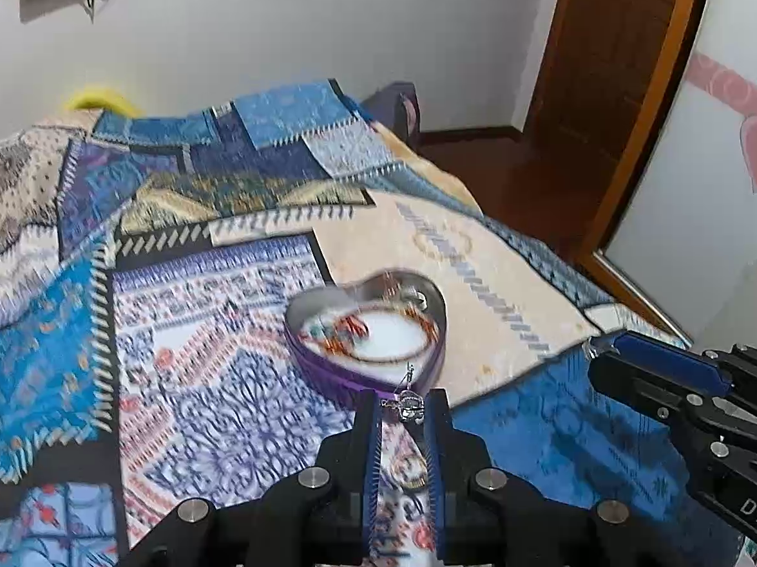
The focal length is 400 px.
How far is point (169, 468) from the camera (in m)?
0.17
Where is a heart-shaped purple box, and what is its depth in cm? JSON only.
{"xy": [337, 377], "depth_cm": 20.9}
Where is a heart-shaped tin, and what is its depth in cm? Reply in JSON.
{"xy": [359, 336], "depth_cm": 24.0}
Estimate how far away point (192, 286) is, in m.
0.26
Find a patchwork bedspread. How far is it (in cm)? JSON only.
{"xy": [126, 377], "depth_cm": 20.9}
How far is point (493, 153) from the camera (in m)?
1.96
